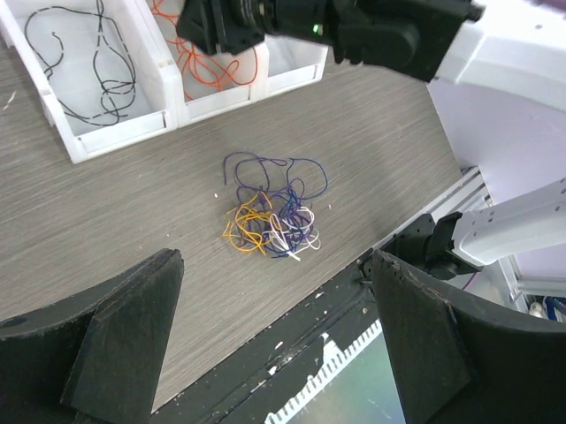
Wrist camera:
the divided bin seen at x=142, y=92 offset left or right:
7 inches left
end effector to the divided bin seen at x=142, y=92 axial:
12 inches
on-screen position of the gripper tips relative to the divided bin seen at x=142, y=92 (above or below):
below
